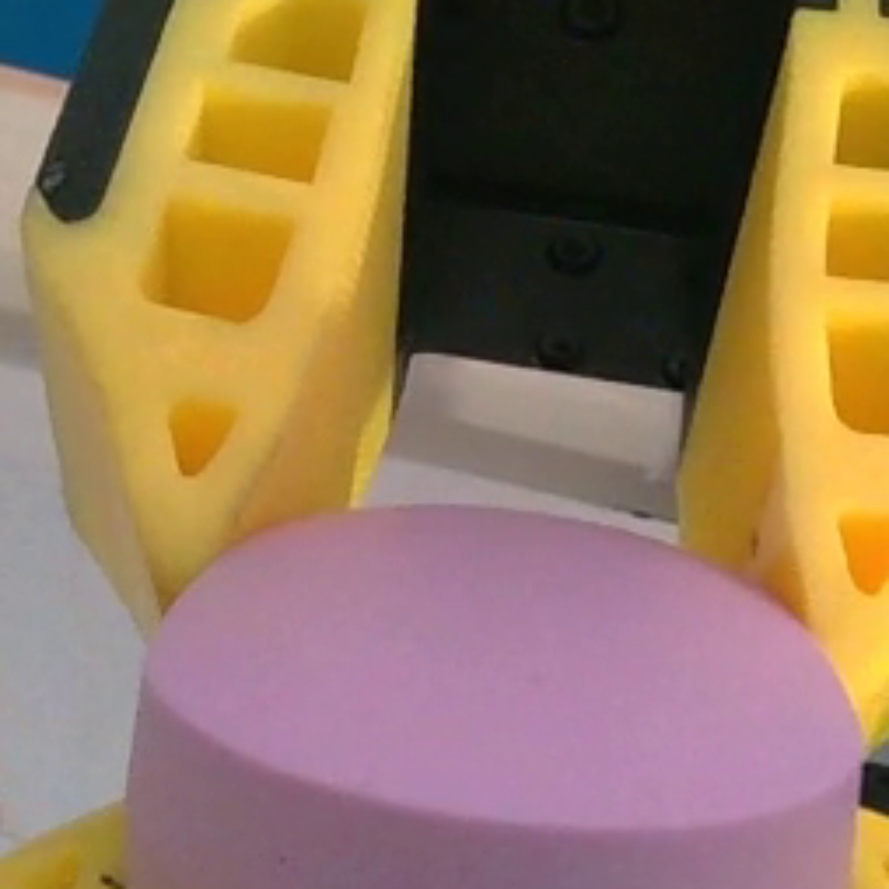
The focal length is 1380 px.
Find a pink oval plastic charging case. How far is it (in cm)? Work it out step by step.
Pixel: (495, 782)
Edge pixels: (127, 864), (848, 864)
Size in the image = 848 − 127 = 721 px
Real size ≈ 3.6 cm
Depth = focal length × real size / size in the image = 1380 × 3.6 / 721 = 6.9 cm
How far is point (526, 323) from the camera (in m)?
0.165
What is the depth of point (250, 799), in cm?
6.4
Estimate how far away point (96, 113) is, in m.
0.110
